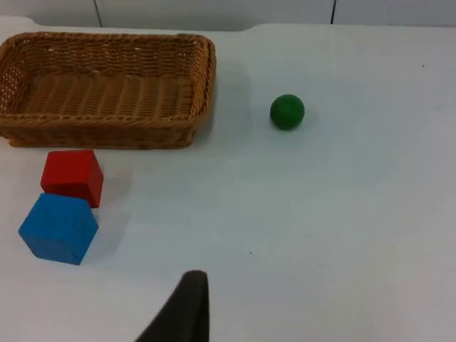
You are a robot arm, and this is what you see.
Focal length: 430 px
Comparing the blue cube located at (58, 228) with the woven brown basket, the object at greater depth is the woven brown basket.
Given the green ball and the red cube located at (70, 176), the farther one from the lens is the green ball.
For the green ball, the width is 4cm.
